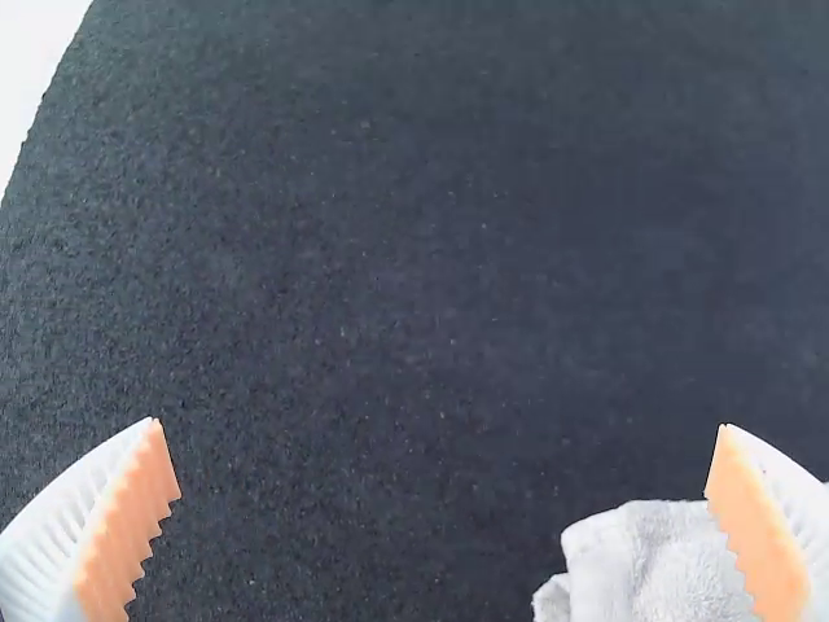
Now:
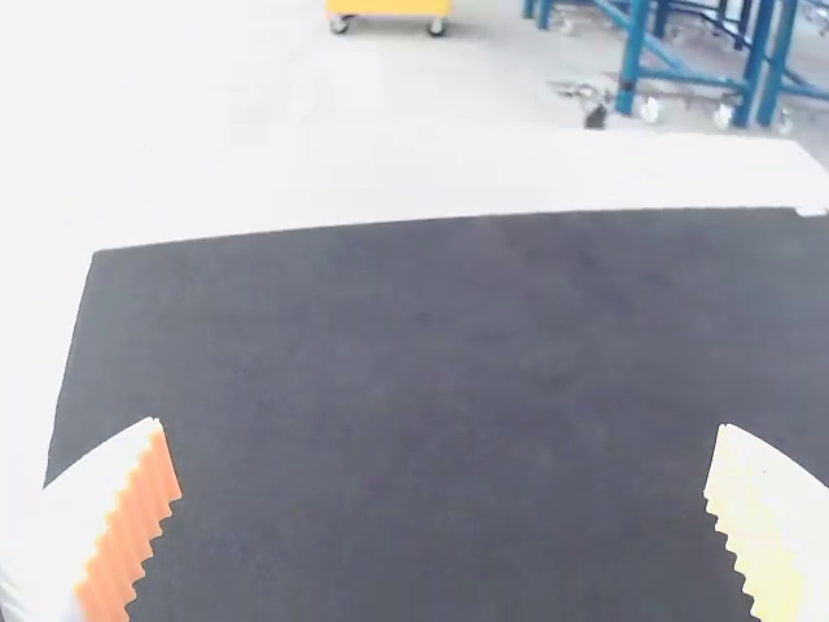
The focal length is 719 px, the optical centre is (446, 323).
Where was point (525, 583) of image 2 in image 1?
[726, 232]
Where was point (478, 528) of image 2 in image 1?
[667, 150]
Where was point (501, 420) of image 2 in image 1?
[685, 51]
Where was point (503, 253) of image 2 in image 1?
out of view
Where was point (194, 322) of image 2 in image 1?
out of view
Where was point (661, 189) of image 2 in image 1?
out of view
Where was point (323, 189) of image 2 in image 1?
out of view
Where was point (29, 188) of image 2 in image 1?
out of view
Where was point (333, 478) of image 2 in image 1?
[480, 55]
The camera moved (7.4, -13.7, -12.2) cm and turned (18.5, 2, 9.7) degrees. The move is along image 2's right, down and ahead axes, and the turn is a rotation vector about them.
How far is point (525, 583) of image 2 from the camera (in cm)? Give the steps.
Match in image 1: (726, 232)
Lens distortion: too large to triangulate
Estimated depth ≈ 46.0 cm
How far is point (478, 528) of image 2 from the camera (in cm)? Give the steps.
Match in image 1: (667, 150)
Lens distortion: too large to triangulate
Estimated depth ≈ 49.3 cm
